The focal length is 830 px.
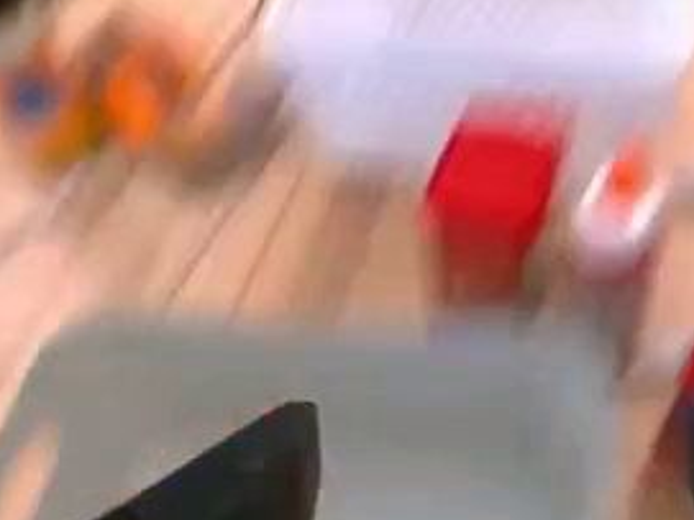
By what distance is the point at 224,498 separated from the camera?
0.255 ft

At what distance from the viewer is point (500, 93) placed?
1.210ft

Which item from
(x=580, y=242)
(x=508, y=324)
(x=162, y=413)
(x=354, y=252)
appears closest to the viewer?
(x=580, y=242)

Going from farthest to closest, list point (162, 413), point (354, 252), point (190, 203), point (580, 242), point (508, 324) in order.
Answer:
point (190, 203) > point (354, 252) > point (162, 413) > point (508, 324) > point (580, 242)

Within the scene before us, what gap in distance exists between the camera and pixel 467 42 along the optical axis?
0.357 metres

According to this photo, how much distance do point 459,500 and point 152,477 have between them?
126mm

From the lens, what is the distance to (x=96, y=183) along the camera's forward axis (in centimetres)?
46.4

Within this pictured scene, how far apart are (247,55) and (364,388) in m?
0.275

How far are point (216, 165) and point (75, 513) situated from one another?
0.201 meters

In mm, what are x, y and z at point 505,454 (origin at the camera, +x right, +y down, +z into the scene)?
(65, 79, 330)

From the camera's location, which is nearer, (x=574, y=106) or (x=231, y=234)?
(x=574, y=106)

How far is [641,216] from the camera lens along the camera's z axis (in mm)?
276

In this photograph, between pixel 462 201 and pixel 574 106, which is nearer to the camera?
pixel 462 201

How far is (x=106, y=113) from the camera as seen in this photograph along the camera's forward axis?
18.57 inches

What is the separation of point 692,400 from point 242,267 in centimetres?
23.1

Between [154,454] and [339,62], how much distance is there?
0.188 metres

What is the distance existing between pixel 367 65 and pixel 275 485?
311mm

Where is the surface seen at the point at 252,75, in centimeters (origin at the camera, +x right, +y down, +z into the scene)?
(-5.4, -10.8, 50.4)

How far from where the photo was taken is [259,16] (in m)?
0.542

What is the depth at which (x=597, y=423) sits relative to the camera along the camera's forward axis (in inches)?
10.15

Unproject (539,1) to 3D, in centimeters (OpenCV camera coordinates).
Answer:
(11.6, -15.5, 49.6)

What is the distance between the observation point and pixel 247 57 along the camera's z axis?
51.7 centimetres

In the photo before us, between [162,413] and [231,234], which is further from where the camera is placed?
[231,234]
